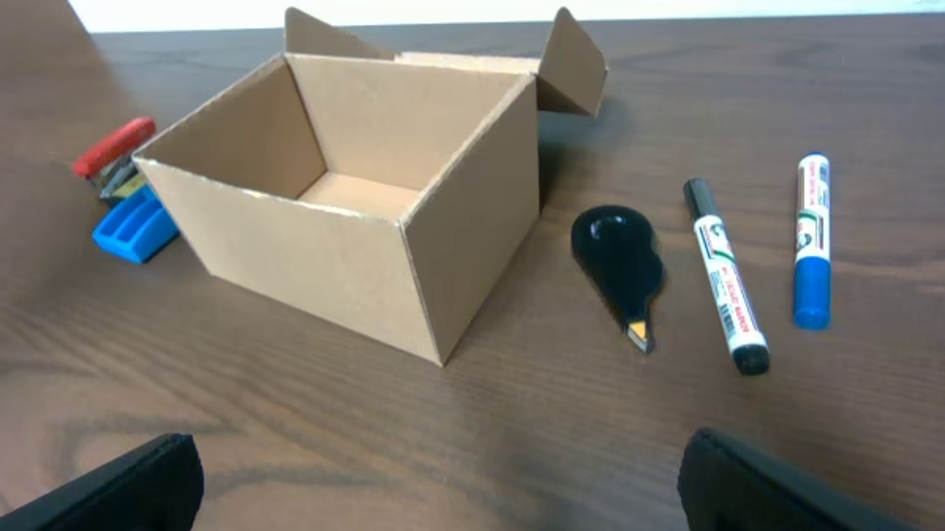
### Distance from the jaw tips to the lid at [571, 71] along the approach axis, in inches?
10.0

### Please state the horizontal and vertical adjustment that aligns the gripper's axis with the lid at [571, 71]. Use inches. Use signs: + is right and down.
[+3.1, -2.3]

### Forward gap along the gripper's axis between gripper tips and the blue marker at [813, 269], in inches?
6.6

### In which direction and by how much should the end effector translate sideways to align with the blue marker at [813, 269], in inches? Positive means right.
+7.5

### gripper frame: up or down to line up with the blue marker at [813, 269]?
down

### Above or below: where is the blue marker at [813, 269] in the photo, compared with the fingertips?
above

